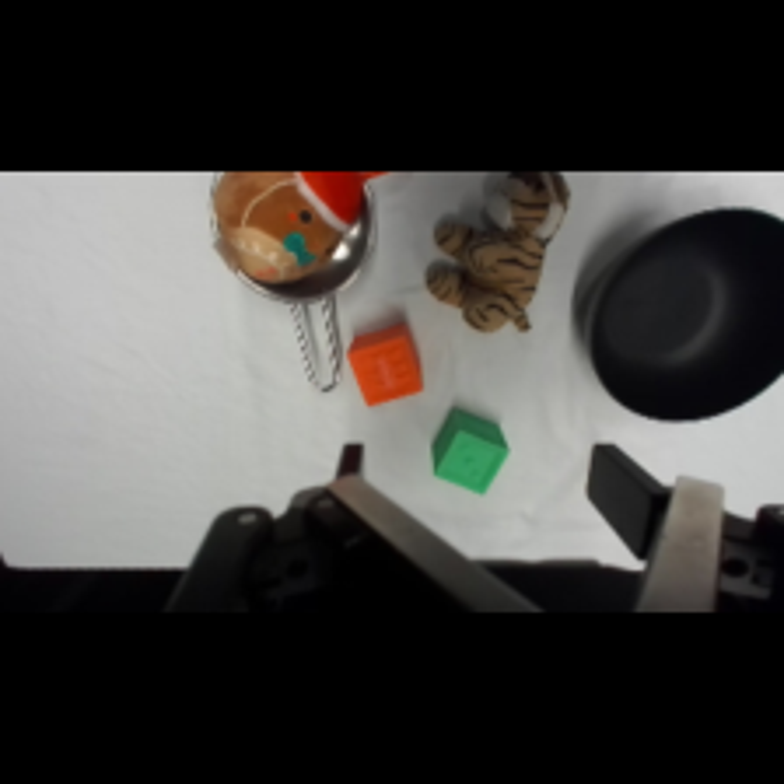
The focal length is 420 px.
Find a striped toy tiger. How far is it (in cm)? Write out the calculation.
Pixel: (495, 264)
Edge pixels: (434, 228), (545, 261)
Span in the image = √((545 − 434)² + (261 − 228)²) = 116 px
Physical span ≈ 9.8 cm
Distance from the camera = focal length × physical span ÷ span in the image = 420 × 9.8 ÷ 116 = 35.5 cm
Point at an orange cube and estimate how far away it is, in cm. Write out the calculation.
Pixel: (386, 369)
Edge pixels: (356, 373), (417, 358)
Span in the image = √((417 − 356)² + (373 − 358)²) = 63 px
Physical span ≈ 5.7 cm
Distance from the camera = focal length × physical span ÷ span in the image = 420 × 5.7 ÷ 63 = 38.0 cm
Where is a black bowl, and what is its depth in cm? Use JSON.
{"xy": [687, 316], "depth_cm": 39.7}
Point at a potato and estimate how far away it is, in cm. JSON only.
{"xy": [267, 246], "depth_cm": 31.7}
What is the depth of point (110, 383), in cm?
45.1
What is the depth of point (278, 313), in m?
0.42
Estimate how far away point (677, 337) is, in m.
0.41
